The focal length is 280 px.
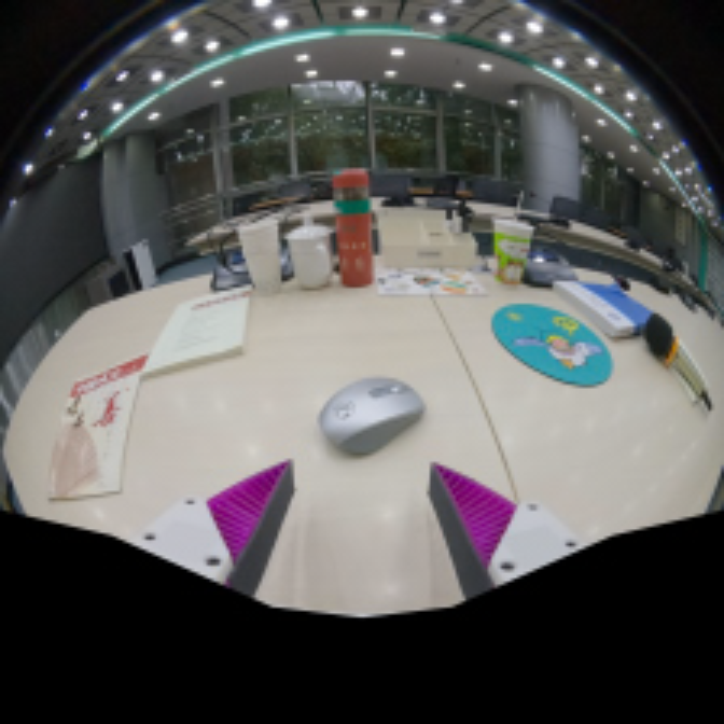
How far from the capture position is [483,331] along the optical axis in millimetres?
388

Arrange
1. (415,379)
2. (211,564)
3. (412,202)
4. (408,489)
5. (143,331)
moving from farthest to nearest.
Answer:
(412,202) > (143,331) > (415,379) > (408,489) > (211,564)

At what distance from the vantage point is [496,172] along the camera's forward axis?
13.948ft

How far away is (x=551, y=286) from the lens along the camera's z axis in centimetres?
52.3

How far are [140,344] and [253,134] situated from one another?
17.235 ft

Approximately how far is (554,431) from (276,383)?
313mm

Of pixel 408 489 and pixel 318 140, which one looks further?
pixel 318 140

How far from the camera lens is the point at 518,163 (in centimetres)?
401.9

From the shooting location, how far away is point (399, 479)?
0.216 meters

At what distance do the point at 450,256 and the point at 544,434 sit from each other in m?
0.468

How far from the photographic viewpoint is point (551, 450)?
217 millimetres

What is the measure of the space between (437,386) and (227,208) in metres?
5.342

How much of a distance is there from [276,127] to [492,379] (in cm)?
546.3

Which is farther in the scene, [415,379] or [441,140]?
[441,140]

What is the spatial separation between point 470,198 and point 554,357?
3.418 metres

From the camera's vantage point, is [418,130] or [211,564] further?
[418,130]

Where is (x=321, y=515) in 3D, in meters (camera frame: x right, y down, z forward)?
(-0.031, 0.118, 0.192)

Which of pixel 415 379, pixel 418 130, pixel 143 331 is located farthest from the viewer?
pixel 418 130

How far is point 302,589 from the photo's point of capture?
142 mm

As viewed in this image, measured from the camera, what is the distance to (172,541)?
6.3 centimetres

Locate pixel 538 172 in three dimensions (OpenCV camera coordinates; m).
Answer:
(2.504, -2.682, 2.706)

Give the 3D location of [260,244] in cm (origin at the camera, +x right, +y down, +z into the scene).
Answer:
(-18.7, -21.4, 46.2)

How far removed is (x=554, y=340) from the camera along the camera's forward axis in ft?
1.173
